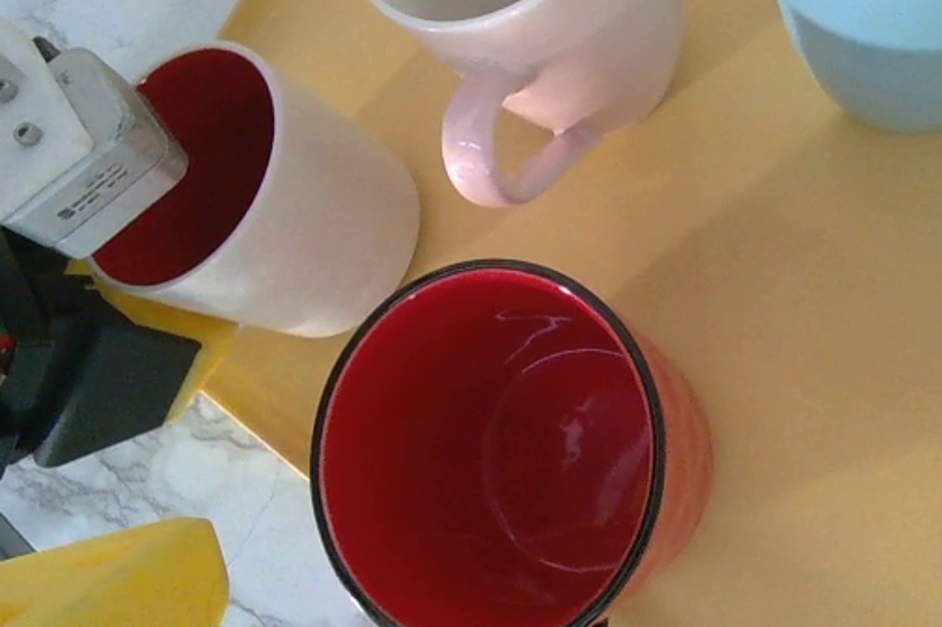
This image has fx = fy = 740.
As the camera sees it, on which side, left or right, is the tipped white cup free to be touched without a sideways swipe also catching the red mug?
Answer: left
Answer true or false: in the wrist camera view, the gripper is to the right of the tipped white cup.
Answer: true
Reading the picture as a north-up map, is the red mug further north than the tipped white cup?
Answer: no
